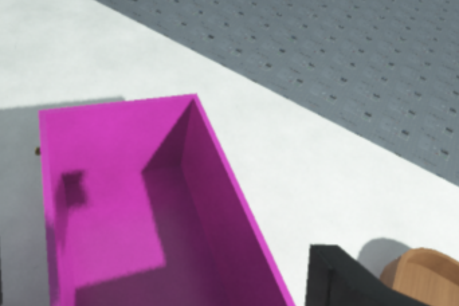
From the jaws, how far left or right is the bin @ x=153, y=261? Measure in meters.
Left: 0.016m

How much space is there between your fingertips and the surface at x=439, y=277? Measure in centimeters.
About 28.5cm

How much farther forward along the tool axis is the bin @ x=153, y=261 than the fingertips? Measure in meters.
About 0.140m

